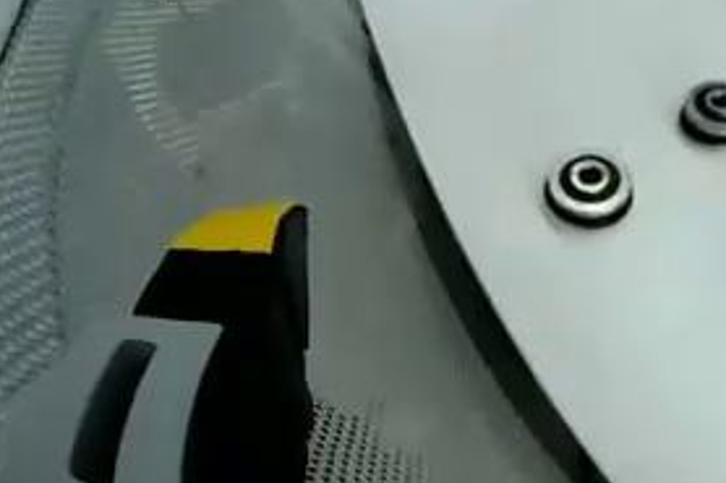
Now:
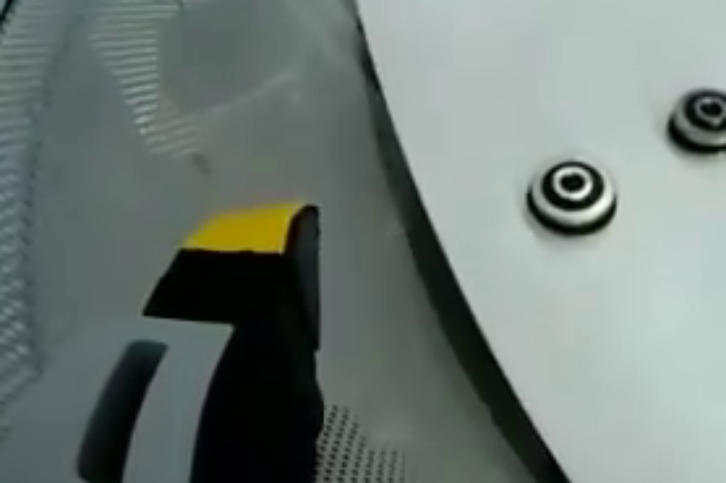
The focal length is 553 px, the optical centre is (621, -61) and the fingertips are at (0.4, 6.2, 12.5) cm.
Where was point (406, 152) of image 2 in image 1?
[418, 148]
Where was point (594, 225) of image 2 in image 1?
[610, 218]
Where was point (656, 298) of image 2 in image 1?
[674, 287]
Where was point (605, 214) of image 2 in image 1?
[622, 207]
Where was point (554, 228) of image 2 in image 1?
[572, 221]
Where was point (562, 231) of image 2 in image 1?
[580, 223]
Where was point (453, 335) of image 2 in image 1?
[472, 329]
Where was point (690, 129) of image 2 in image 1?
[701, 120]
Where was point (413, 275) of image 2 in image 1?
[428, 270]
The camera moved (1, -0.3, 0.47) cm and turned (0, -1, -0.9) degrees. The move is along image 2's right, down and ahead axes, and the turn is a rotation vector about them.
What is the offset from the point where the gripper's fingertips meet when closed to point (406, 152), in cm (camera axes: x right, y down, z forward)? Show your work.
Same point in image 1: (418, 148)
Lens distortion: too large to triangulate
Depth by eye: about 27.8 cm
Right of the camera: about -12.1 cm
Down from the camera: about 12.0 cm
From the fingertips = (right, down, depth) - fingertips = (-12.1, 12.0, 27.8) - (0.4, 6.2, 12.5) = (-12.5, 5.8, 15.3) cm
Would the fingertips close on that exact spot? no
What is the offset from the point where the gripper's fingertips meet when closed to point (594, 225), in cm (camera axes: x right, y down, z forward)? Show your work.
Same point in image 1: (610, 218)
Lens distortion: too large to triangulate
Depth by eye: about 24.0 cm
Right of the camera: about -1.3 cm
Down from the camera: about 13.7 cm
From the fingertips = (right, down, depth) - fingertips = (-1.3, 13.7, 24.0) - (0.4, 6.2, 12.5) = (-1.7, 7.5, 11.5) cm
Would the fingertips close on that exact spot? no
